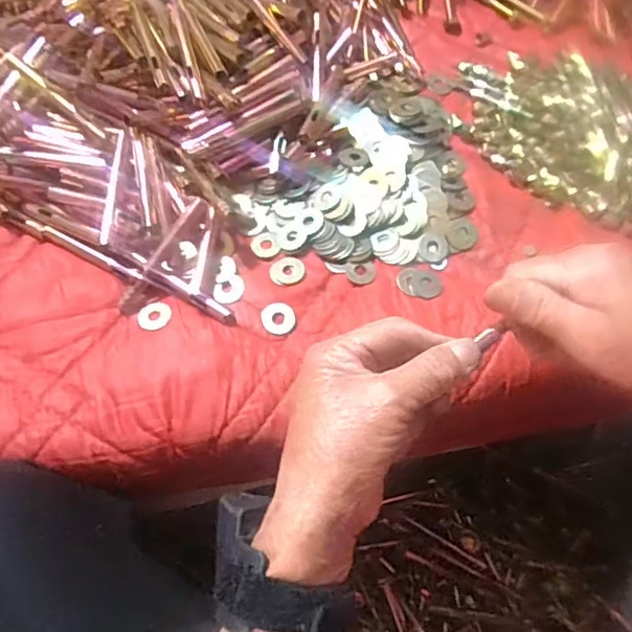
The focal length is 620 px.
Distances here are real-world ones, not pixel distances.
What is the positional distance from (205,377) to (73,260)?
13.2 cm

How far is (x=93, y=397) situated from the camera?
1.248ft

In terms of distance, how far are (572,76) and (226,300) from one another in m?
0.34

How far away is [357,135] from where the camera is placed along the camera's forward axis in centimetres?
46.1

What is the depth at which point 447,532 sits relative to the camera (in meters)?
0.64

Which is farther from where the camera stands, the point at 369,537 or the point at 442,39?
the point at 369,537

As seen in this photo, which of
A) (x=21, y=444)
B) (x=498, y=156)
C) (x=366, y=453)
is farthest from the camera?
(x=498, y=156)

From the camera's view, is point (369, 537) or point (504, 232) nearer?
point (504, 232)

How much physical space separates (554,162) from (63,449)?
1.279 feet

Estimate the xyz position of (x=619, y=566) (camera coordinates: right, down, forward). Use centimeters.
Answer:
(35.0, 28.8, 71.1)

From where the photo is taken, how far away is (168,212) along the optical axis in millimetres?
418

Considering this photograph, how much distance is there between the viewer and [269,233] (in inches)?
17.25

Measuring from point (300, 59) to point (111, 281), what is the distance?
215 mm

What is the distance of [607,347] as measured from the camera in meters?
0.28

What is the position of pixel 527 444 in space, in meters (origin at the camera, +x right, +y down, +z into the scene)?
(0.264, 0.160, 0.769)

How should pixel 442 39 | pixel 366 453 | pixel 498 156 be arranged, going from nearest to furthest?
pixel 366 453
pixel 498 156
pixel 442 39

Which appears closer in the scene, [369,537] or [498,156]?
[498,156]

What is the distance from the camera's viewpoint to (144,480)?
1.233ft

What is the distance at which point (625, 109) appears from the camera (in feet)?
1.55

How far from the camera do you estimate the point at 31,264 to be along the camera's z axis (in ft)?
1.40

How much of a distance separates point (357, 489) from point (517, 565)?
46.0cm

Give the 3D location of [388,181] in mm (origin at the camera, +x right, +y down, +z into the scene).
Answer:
(52, -96, 441)

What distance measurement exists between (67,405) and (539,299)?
28.0 cm
